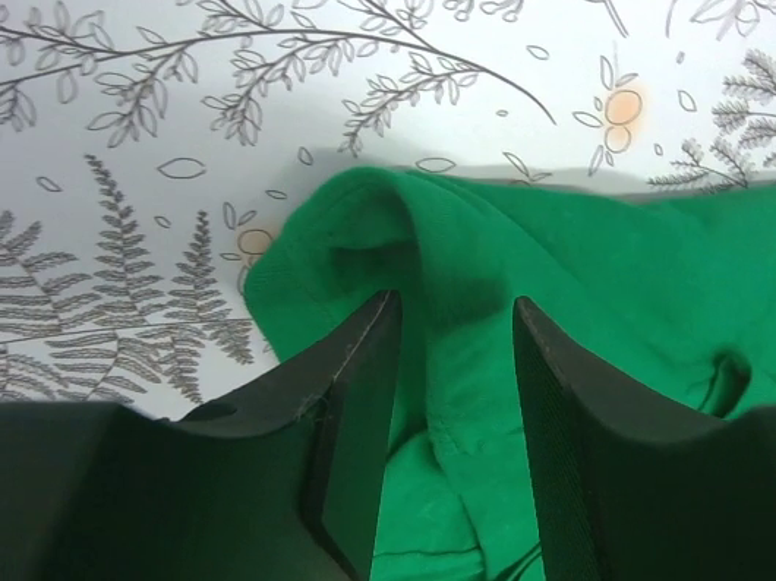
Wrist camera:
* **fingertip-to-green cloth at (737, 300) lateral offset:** right by 10.5cm
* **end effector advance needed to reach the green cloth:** 3.6cm
